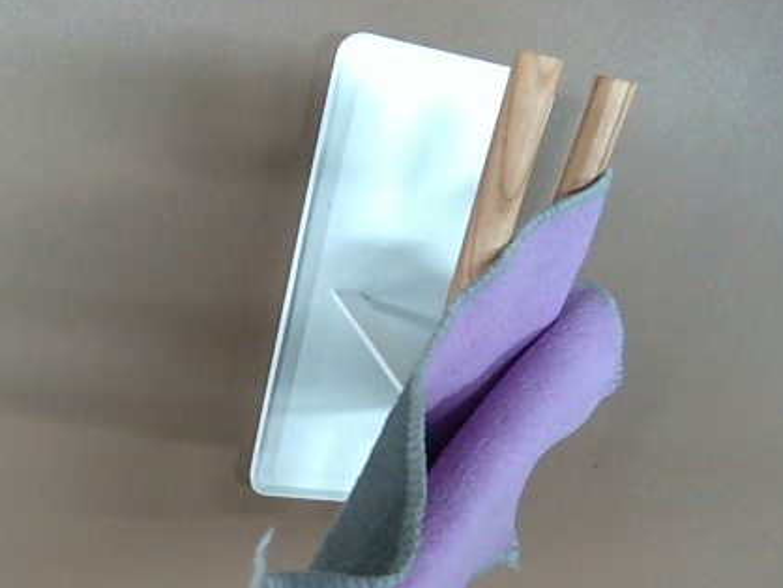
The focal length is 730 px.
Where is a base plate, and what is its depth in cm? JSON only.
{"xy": [354, 281], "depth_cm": 37.1}
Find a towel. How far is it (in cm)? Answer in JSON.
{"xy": [493, 450], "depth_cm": 26.5}
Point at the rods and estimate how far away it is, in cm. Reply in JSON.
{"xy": [508, 178], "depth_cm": 22.9}
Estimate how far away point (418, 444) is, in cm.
17.7
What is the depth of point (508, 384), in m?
0.275
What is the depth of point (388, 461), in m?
0.178
